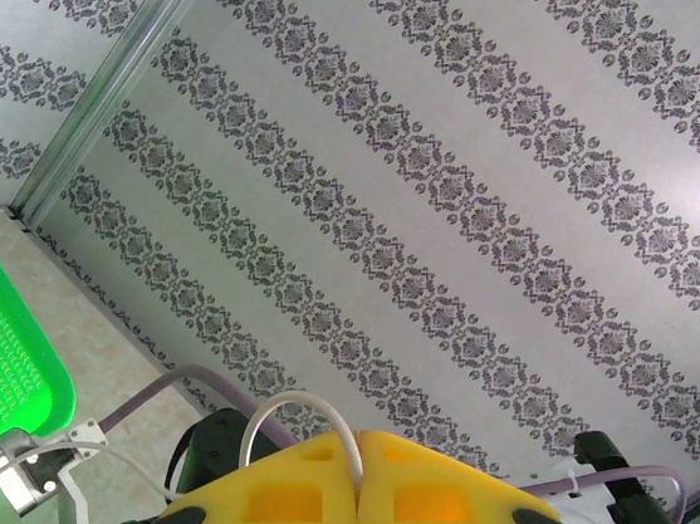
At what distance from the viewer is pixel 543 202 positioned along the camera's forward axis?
25.36 inches

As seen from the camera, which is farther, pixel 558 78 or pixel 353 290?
pixel 353 290

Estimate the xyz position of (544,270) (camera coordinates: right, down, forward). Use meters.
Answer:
(0.260, 0.012, 0.656)

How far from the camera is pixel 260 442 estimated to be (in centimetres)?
29.8

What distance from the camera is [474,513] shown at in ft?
0.211

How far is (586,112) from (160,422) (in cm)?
67.8

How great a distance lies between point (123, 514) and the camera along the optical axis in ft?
1.690

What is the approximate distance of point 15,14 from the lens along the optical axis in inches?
22.68

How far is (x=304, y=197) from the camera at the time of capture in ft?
2.355

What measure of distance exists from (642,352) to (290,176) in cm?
53.7

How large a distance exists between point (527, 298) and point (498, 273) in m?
0.052

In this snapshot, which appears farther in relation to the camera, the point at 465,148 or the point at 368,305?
the point at 368,305

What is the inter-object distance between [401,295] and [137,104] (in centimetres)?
49.3

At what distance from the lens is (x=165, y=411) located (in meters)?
0.668

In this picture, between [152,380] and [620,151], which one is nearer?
[620,151]

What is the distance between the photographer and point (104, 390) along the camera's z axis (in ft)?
2.045

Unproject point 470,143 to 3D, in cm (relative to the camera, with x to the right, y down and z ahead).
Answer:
(15.9, -15.6, 65.5)
